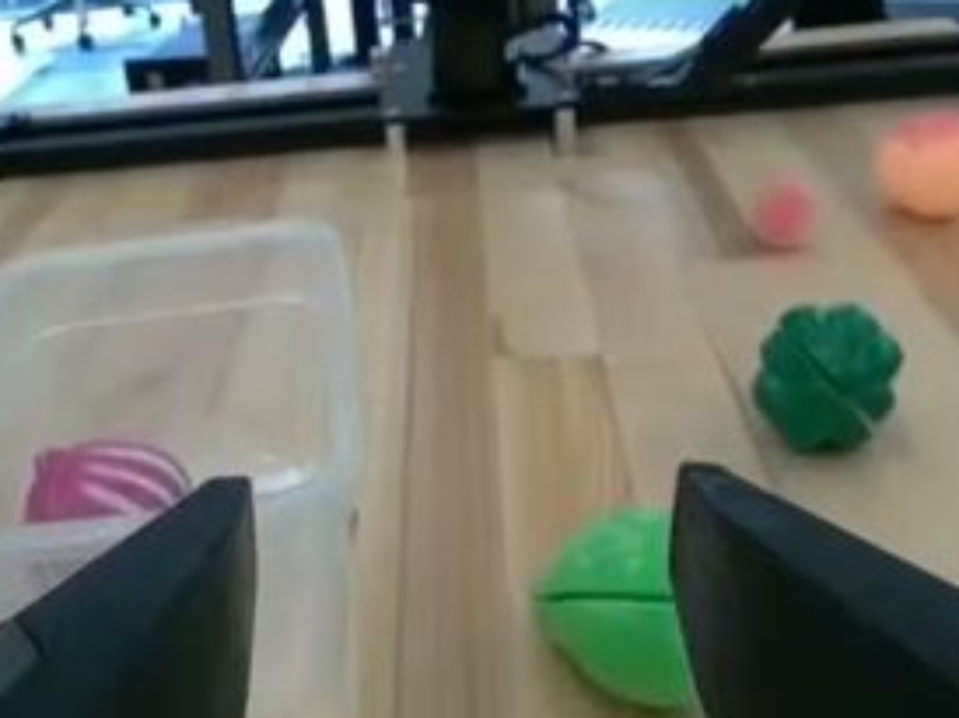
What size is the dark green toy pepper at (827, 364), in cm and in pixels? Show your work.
Physical size ≈ 4.8 cm
Opposite edges: (827, 306), (827, 450)
Size in pixels = 450 - 306 = 144 px
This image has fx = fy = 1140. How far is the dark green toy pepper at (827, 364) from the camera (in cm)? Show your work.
Depth = focal length · physical size / size in pixels = 1140 · 4.8 / 144 = 38.0 cm
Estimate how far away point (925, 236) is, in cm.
52.9
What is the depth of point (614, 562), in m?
0.289
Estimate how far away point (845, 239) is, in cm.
53.5
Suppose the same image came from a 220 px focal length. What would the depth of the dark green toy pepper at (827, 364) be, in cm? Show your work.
Depth = focal length · physical size / size in pixels = 220 · 4.8 / 144 = 7.3 cm
